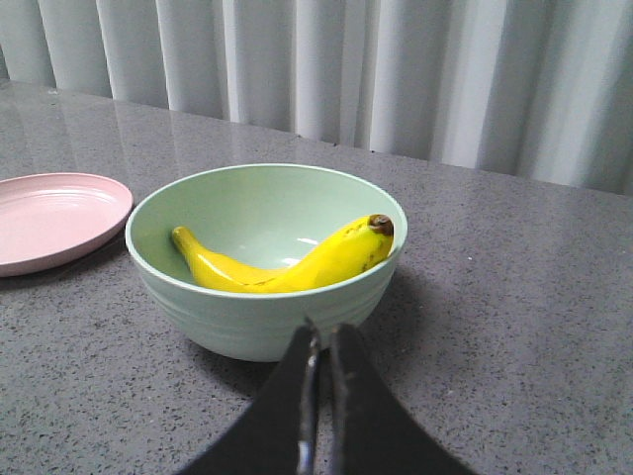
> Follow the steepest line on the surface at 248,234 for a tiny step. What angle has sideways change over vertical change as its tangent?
31 degrees
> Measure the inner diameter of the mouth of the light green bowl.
19 centimetres
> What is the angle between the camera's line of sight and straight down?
60 degrees
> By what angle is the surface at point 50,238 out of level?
3 degrees
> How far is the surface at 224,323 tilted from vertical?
12 degrees
